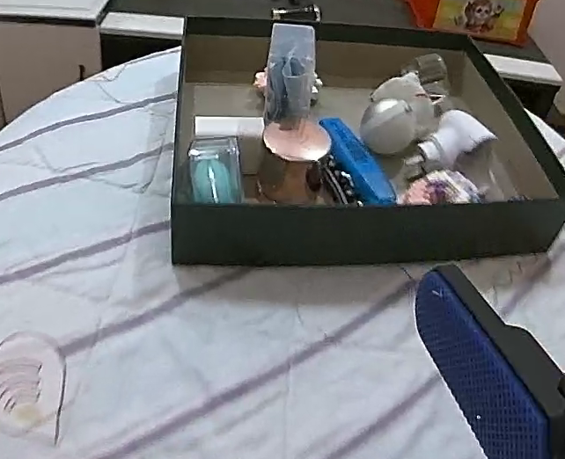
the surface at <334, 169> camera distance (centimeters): 40
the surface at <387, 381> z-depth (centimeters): 29
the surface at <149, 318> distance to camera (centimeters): 30
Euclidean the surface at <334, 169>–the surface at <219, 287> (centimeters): 13
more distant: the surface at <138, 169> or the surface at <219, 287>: surface at <138, 169>
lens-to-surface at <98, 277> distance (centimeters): 31
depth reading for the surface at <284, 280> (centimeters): 33
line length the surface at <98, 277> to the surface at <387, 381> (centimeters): 18
